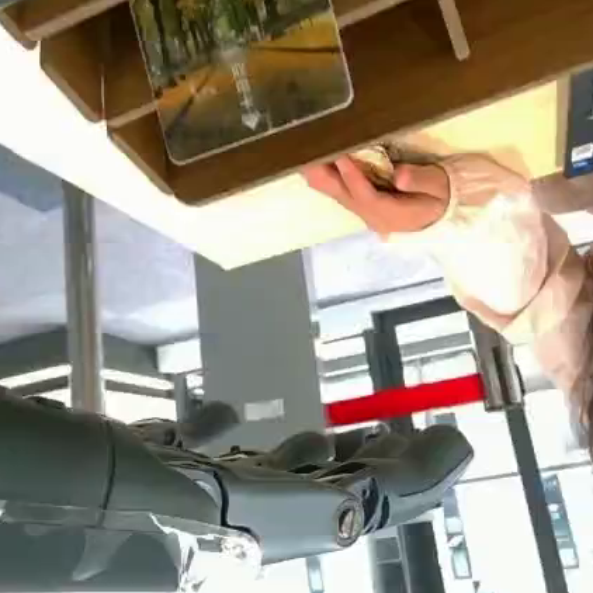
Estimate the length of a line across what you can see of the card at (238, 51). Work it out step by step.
Actual span ≈ 5.2 cm
Edges: (147, 76), (336, 25)
Apparent span = √((336 − 147)² + (76 − 25)²) = 196 px
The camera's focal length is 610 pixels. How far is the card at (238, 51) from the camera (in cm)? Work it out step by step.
Depth = focal length × actual span ÷ apparent span = 610 × 5.2 ÷ 196 = 16.2 cm
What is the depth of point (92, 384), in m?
1.37
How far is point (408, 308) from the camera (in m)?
3.46
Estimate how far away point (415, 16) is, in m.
0.17
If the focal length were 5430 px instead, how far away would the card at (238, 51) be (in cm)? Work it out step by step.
Depth = focal length × actual span ÷ apparent span = 5430 × 5.2 ÷ 196 = 144.1 cm
